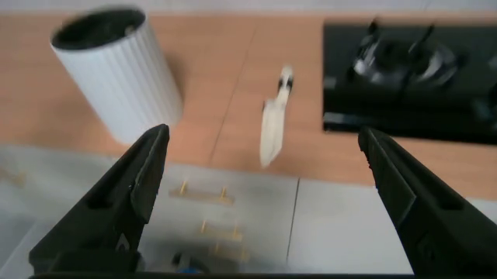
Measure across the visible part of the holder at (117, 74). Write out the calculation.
Physical size ~ 14.0 cm
Opposite edges: (82, 91), (163, 54)
Size in the image = sqrt((163 - 82)**2 + (91 - 54)**2) = 89 px
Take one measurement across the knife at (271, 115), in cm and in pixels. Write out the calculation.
Physical size ~ 4.2 cm
Opposite edges: (262, 114), (284, 118)
Size in the image = sqrt((284 - 262)**2 + (118 - 114)**2) = 22 px
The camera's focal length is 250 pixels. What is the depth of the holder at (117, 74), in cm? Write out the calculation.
Depth = focal length * physical size / size in the image = 250 * 14.0 / 89 = 39.3 cm
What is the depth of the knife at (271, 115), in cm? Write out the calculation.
Depth = focal length * physical size / size in the image = 250 * 4.2 / 22 = 47.7 cm
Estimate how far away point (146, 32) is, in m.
0.40
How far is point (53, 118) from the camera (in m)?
0.52
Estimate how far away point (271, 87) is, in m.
0.51
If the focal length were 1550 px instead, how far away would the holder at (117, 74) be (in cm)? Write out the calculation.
Depth = focal length * physical size / size in the image = 1550 * 14.0 / 89 = 243.8 cm
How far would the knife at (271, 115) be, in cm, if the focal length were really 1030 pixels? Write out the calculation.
Depth = focal length * physical size / size in the image = 1030 * 4.2 / 22 = 196.6 cm
